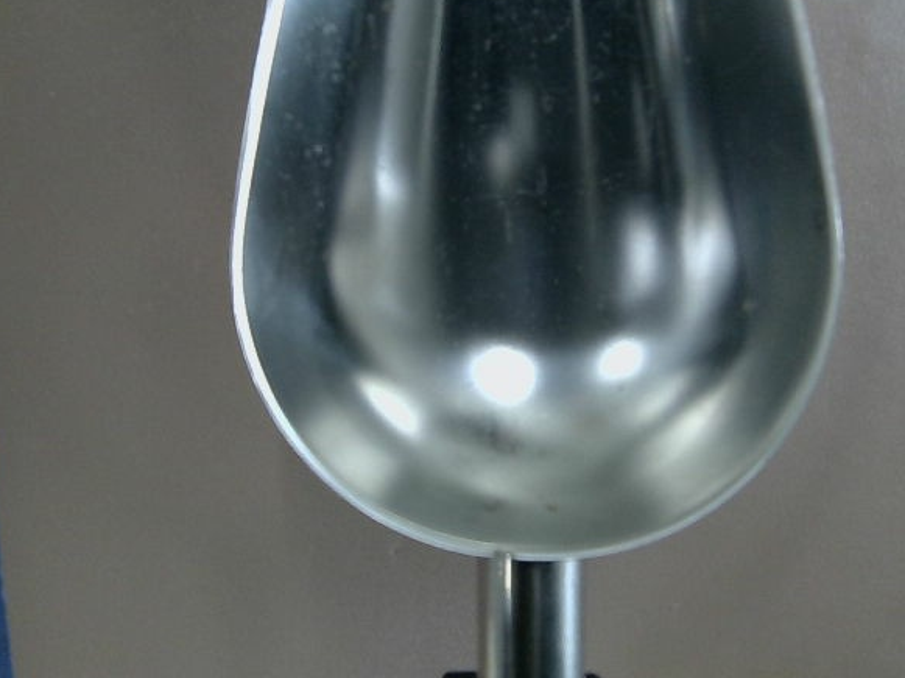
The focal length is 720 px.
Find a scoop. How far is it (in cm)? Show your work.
Location: (538, 254)
Edges: (239, 328), (831, 328)
Apparent span = 831 - 239 = 592 px
True span ~ 13.1 cm
Depth = focal length * true span / apparent span = 720 * 13.1 / 592 = 15.9 cm
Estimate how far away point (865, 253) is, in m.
0.210
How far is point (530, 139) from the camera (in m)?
0.155
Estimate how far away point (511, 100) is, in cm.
15.4
